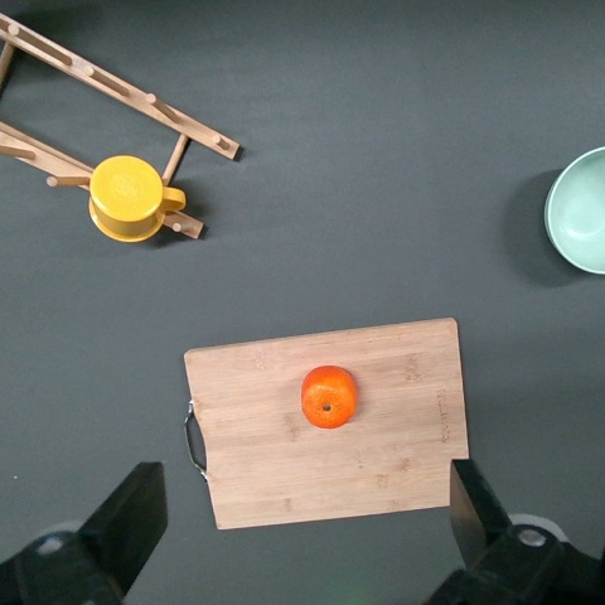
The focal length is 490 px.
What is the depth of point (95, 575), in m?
0.089
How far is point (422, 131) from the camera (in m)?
0.557
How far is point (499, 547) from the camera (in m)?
0.105
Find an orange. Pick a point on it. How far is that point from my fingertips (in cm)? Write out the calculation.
Where the fingertips would meet: pixel (309, 492), depth ≈ 16.4 cm
Orange: pixel (329, 385), depth ≈ 53.8 cm
Forward = object depth − fingertip depth = 53.8 − 16.4 = 37.4 cm
Right of the fingertips ≈ -0.1 cm
Down from the fingertips ≈ 2.3 cm
Distance = √(forward² + right² + down²) = √(37.4² + (-0.1)² + 2.3²) = 37.5 cm
